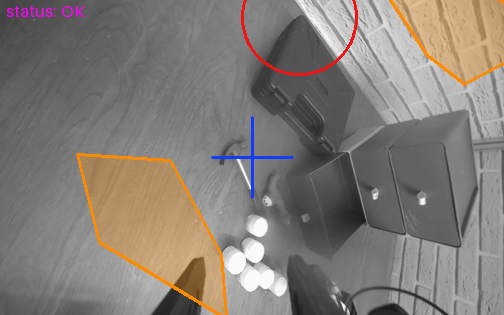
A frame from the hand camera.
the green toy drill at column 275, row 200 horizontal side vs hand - Right.
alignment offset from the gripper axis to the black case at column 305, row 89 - Right 4.5 in, up 1.9 in.
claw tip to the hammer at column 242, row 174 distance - 9.8 in.
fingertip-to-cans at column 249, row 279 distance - 10.2 in.
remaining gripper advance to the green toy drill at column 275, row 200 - 9.0 in.
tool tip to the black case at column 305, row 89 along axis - 12.3 in.
